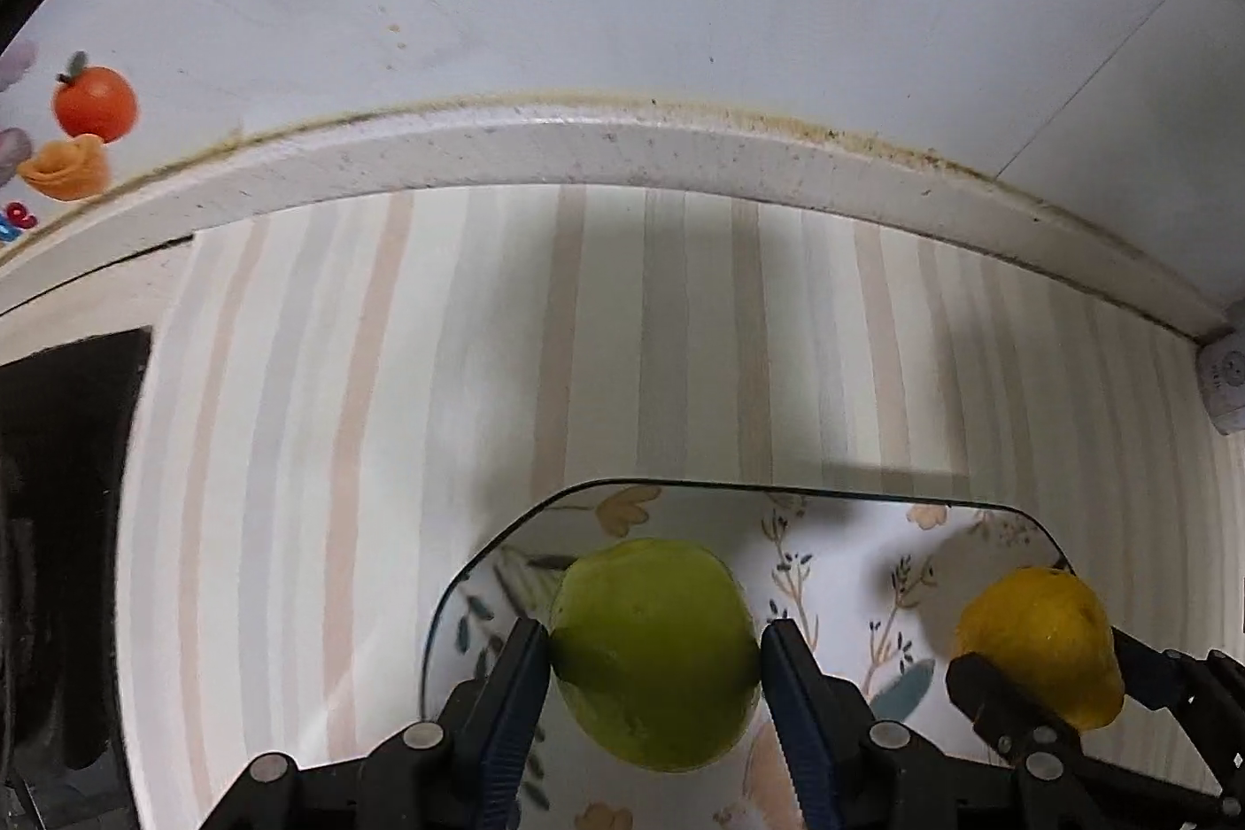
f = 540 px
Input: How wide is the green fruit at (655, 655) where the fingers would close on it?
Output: Looks like 1.7 inches.
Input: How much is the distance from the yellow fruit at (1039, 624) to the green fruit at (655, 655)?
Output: Around 4.6 inches.
